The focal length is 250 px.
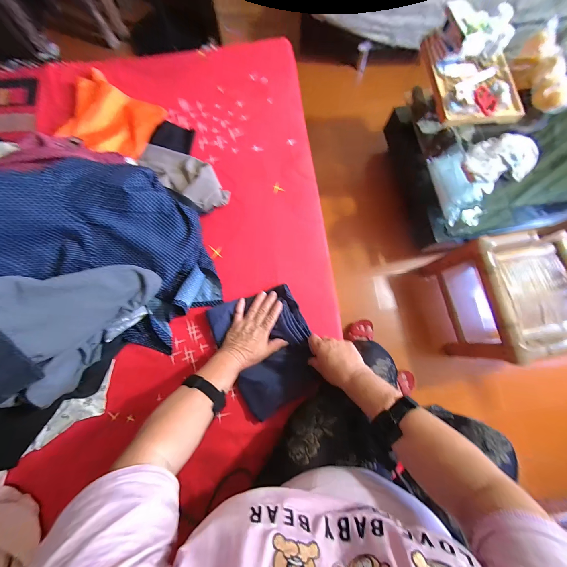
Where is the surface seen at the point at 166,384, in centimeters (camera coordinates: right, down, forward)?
(-25.1, 21.6, 52.9)

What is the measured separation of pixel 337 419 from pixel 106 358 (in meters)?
0.479

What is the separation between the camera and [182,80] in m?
0.690

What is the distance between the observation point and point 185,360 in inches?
20.65

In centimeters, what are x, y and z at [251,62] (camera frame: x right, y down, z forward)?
(-9.2, -63.5, 70.6)

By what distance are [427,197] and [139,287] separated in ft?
3.619

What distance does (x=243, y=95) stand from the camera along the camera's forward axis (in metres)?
0.679

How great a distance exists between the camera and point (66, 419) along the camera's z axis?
49.6 cm

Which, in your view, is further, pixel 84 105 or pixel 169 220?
pixel 84 105

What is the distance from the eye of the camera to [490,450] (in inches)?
18.96

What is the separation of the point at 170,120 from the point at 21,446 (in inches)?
31.22

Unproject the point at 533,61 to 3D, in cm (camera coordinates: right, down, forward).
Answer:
(77.2, -68.4, 75.9)

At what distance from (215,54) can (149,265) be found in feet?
2.223

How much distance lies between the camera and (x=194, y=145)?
64.2 centimetres

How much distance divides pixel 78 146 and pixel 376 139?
1.170 meters

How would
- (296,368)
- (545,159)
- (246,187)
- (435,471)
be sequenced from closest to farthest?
(435,471) < (296,368) < (246,187) < (545,159)

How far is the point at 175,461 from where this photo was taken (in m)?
0.329

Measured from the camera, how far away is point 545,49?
0.751 meters

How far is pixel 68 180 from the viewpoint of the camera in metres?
0.445

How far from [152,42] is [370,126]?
4.253 ft

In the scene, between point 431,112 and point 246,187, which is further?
point 431,112

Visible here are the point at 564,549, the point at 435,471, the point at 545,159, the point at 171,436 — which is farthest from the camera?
the point at 545,159

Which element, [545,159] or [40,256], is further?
[545,159]
